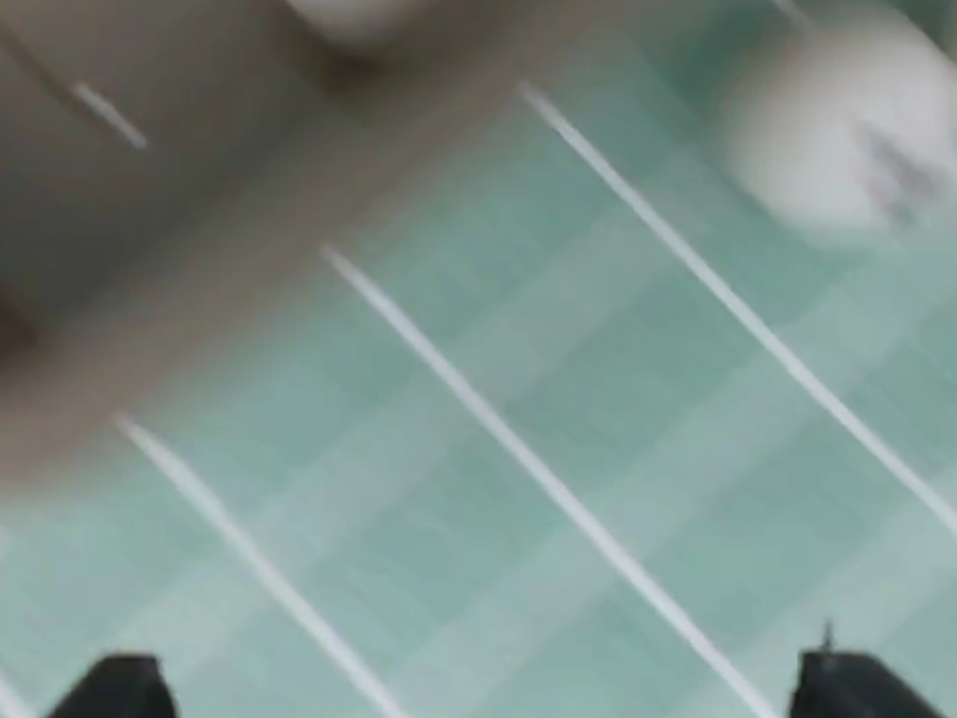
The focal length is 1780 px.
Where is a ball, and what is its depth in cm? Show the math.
Pixel: (841, 109)
Edges: (766, 208), (932, 42)
Span in the image = √((932 - 766)² + (208 - 42)²) = 235 px
True span ≈ 4.0 cm
Depth = focal length × true span / span in the image = 1780 × 4.0 / 235 = 30.3 cm
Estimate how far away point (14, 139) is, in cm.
33.2
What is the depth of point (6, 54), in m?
0.336
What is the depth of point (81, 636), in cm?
31.5
